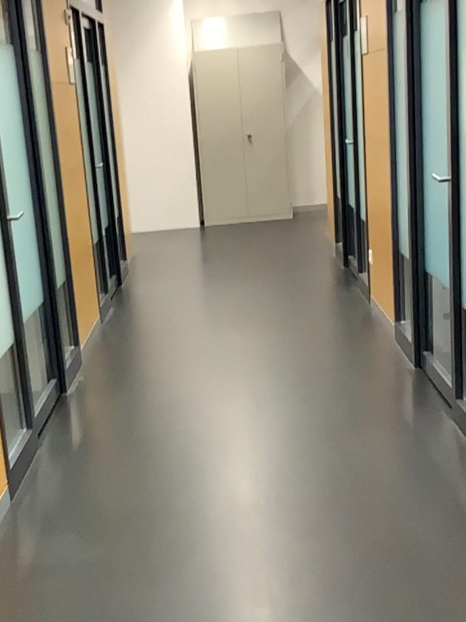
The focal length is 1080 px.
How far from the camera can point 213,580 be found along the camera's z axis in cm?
324

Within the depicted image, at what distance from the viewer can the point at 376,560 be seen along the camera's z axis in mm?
3320

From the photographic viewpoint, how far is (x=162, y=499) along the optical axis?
3936 mm

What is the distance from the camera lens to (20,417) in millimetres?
4529

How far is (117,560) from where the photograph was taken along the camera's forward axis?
135 inches
